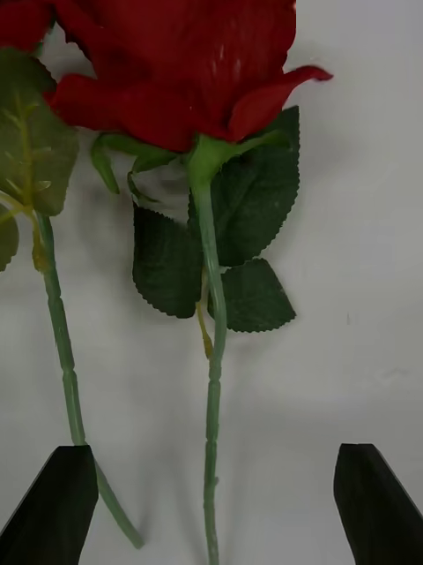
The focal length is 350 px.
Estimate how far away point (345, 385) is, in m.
0.174
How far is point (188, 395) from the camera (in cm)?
17.5
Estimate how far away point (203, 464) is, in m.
0.184
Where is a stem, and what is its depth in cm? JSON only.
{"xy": [56, 309], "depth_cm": 16.6}
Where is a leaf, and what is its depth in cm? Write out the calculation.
Position in the image: (253, 295)
Opposite edges: (240, 266), (265, 330)
Size in pixels = √((265 - 240)² + (330 - 266)²) = 69 px
Actual size ≈ 3.4 cm
Distance = focal length · actual size / size in pixels = 350 · 3.4 / 69 = 17.2 cm
